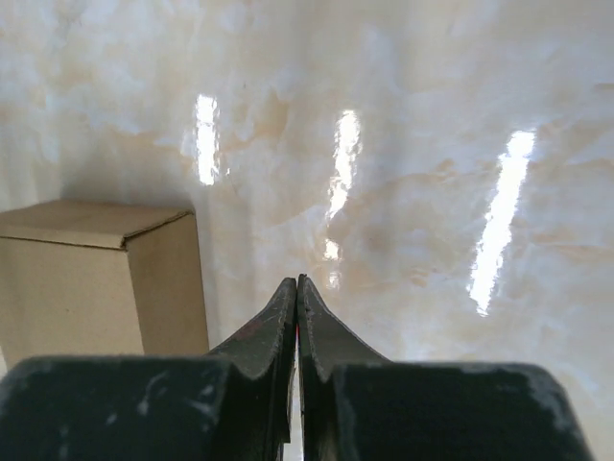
<question>Pick the nearer of the spot at (105, 126) and the spot at (206, 48).
A: the spot at (105, 126) B: the spot at (206, 48)</question>
<answer>B</answer>
<question>Camera distance of the spot at (252, 297)?
A: 12.5 inches B: 3.3 inches C: 8.0 inches D: 5.1 inches</question>
<answer>C</answer>
<question>What's the camera's distance to the spot at (332, 290)?
A: 7.4 inches B: 4.4 inches</question>
<answer>A</answer>
<question>Estimate the distance between the camera and the spot at (412, 165).
A: 6.3 inches B: 3.1 inches</question>
<answer>A</answer>
<question>Let me know how far beyond the spot at (564, 89) the spot at (17, 211) sits along the viewing direction.
A: 4.4 inches B: 19.5 inches C: 2.1 inches D: 9.2 inches</question>
<answer>C</answer>
